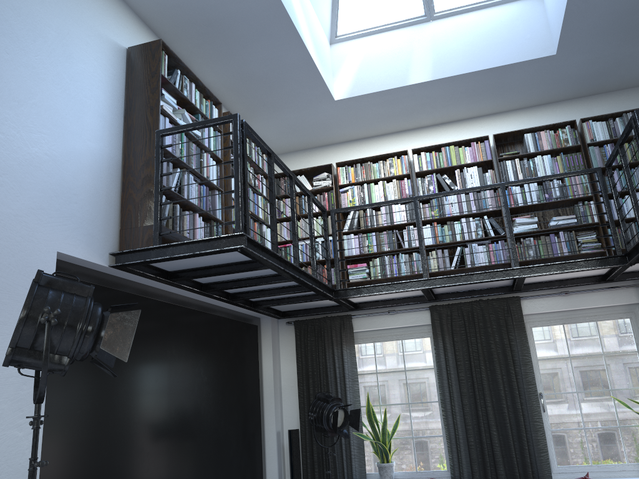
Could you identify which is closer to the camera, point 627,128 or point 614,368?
point 627,128

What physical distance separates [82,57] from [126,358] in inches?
91.9

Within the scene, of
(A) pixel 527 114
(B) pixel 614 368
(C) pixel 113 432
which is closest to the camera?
(C) pixel 113 432

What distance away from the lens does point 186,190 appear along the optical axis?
4.20 meters

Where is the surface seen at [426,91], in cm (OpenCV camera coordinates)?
(114, -133, 587)

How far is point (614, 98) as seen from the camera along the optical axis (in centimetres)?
612

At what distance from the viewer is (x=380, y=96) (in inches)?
232

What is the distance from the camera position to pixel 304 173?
677 centimetres

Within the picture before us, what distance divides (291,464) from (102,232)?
3504mm

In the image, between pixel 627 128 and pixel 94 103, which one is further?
pixel 627 128

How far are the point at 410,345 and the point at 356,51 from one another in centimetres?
328

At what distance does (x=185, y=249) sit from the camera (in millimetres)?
3491

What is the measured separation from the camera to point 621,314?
5617 mm

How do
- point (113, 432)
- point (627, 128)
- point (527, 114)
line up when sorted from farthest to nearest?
point (527, 114), point (627, 128), point (113, 432)

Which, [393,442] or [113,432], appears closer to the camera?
[113,432]

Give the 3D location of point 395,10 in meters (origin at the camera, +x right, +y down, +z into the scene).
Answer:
(0.80, -2.19, 5.84)

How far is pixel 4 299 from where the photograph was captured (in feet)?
9.03

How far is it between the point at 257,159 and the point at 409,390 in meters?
2.98

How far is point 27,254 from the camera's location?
2937 millimetres

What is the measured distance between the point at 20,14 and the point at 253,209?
275 centimetres

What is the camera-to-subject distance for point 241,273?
4387 millimetres

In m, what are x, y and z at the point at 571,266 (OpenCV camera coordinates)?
(2.24, 0.44, 4.90)

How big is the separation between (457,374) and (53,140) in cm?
439
